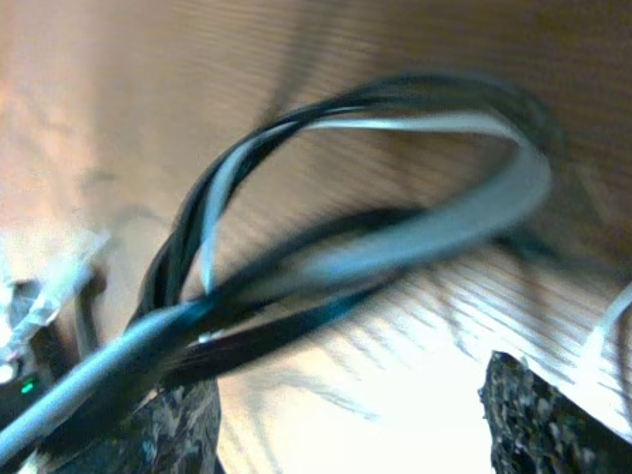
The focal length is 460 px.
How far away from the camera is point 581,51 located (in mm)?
123

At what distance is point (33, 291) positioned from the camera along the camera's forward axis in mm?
562

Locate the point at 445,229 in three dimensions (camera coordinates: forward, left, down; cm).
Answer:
(15.3, -4.4, -0.3)

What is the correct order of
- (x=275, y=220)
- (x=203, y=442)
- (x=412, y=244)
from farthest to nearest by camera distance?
(x=275, y=220) → (x=412, y=244) → (x=203, y=442)

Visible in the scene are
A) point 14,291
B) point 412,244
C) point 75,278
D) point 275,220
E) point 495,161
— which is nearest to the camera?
point 495,161

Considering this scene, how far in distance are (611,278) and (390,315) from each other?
75 mm

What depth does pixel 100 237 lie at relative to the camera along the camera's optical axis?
15.94 inches

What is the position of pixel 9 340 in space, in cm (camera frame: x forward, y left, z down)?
(49.5, 32.3, 11.0)

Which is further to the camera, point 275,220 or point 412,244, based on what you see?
point 275,220

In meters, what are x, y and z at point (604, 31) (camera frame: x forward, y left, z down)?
(0.119, -0.078, -0.055)

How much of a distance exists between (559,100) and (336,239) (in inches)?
3.82

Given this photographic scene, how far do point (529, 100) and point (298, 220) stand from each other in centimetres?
11.0

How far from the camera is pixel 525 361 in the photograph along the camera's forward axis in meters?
0.131

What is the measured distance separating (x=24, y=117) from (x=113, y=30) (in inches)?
13.43

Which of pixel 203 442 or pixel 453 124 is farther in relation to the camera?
pixel 453 124

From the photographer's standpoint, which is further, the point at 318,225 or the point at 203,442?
the point at 318,225

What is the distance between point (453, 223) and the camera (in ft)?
0.494

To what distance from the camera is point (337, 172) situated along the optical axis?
193 mm

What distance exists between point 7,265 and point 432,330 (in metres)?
0.736

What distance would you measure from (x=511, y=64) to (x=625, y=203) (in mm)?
55

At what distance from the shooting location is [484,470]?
139 millimetres

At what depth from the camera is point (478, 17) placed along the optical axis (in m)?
0.147

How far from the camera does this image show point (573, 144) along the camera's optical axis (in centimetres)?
12.4
